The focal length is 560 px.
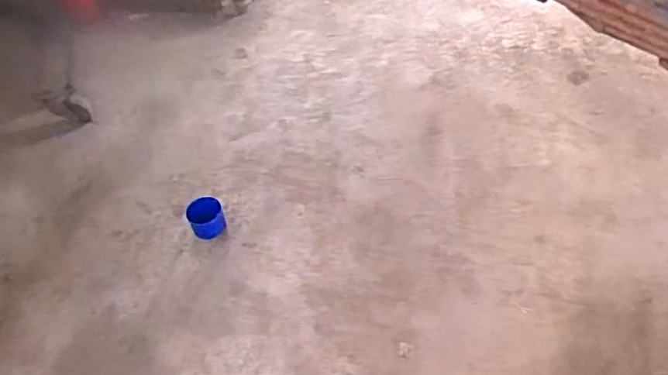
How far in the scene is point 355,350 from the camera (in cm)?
87.1

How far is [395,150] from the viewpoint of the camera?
1164 mm

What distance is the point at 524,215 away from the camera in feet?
3.418

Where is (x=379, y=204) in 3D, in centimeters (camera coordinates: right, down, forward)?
(8.5, 3.3, 105.6)

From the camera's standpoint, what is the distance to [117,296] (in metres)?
0.951

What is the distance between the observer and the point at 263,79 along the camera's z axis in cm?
137.4

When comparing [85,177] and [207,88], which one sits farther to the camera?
[207,88]

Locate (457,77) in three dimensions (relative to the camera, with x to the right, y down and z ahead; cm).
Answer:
(29.4, -26.3, 133.4)

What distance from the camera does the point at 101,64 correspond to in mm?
1497

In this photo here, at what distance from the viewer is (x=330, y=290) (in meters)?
0.945

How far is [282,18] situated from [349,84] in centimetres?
39.7

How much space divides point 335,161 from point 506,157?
13.60 inches

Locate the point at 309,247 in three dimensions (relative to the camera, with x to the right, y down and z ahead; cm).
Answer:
(-4.4, 10.7, 100.4)

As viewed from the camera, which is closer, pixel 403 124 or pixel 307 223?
pixel 307 223

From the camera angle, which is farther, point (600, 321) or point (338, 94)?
point (338, 94)

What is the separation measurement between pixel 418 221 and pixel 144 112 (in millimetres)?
703

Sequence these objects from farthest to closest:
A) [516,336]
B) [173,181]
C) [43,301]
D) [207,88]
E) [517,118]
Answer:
1. [207,88]
2. [517,118]
3. [173,181]
4. [43,301]
5. [516,336]

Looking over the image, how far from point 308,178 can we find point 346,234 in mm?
154

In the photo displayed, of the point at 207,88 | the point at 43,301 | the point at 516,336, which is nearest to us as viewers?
the point at 516,336

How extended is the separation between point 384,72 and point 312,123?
0.250 meters

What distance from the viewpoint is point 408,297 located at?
924mm

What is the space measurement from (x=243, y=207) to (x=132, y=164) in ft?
0.859

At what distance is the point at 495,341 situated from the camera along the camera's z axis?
2.853 ft
